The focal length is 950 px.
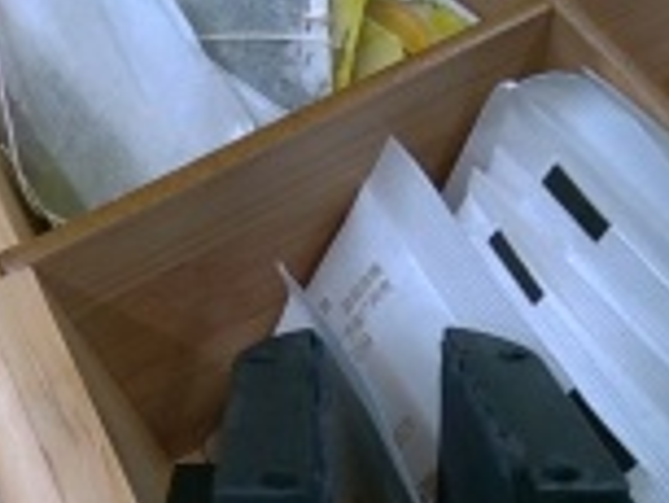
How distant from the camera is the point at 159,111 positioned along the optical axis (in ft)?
0.404

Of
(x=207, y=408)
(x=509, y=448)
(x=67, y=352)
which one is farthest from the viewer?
(x=207, y=408)

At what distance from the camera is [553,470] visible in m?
0.072

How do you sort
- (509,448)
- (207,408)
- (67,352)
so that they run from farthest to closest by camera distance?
(207,408) → (67,352) → (509,448)

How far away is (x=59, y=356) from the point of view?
0.096m

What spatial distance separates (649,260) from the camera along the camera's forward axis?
0.336 feet

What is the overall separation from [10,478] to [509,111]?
6.8cm

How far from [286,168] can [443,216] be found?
0.020 m

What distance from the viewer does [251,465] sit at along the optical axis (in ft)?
0.239

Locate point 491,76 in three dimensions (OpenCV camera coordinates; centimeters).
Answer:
(1.9, -2.1, 11.7)

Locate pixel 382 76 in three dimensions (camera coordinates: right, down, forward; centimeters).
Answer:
(0.5, -2.0, 11.1)

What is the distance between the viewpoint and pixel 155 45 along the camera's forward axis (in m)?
0.123

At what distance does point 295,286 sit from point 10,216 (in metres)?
0.039

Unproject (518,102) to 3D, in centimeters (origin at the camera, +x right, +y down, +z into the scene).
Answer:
(2.1, -1.7, 11.2)

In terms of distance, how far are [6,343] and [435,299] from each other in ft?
0.164

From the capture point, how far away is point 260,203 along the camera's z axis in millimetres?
114

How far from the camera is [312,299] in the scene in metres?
0.130

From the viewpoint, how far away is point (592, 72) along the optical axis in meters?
0.108

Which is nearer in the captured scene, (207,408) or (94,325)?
(94,325)

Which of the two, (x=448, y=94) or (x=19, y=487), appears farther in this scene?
(x=448, y=94)

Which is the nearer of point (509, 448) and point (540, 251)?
point (509, 448)

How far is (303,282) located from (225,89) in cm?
2.8

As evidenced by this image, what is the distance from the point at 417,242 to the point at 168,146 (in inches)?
1.34
